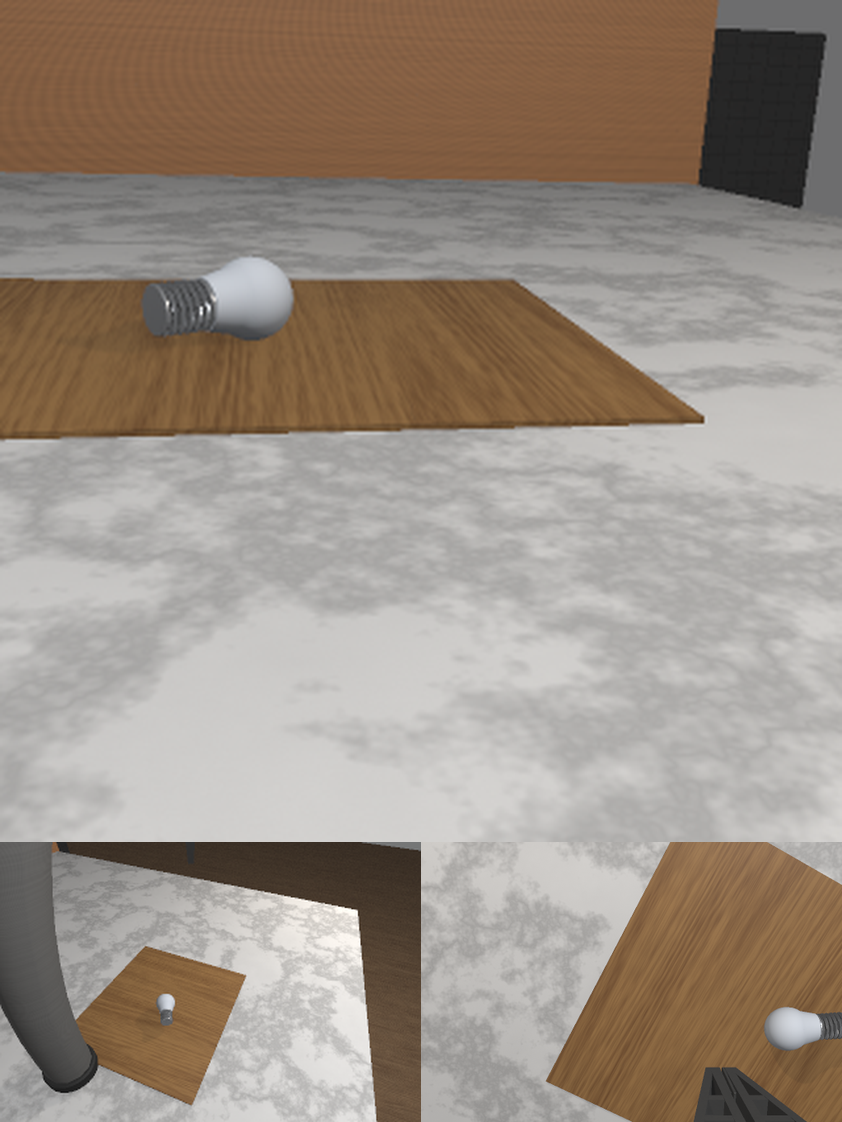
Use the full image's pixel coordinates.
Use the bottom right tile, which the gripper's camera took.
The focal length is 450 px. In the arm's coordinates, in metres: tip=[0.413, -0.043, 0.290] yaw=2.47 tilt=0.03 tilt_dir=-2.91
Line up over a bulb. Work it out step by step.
Bulb: at (803, 1027)
Spot straight below the gripper: (658, 954)
Gap right in the picture ≈ 0.129 m
Gap up in the picture ≈ -0.061 m
Picture right, in the arm's axes = (cos(yaw), sin(yaw)) = (cos(2.47), sin(2.47)) = (-0.783, 0.622)
Picture up, in the arm's axes = (-sin(yaw), cos(yaw)) = (-0.622, -0.783)
Move = gap right * picture right + gap up * picture up = 0.129 * (-0.783, 0.622) + (-0.061) * (-0.622, -0.783) = (-0.063, 0.128) m
Goal = tip + move = (0.413, -0.043) + (-0.063, 0.128) = (0.350, 0.085) m
Distance to move = sqrt((-0.063)^2 + 0.128^2) = 0.143 m
Lined up to begin with (within 0.02 m)? 0.143 >= 0.02, so no
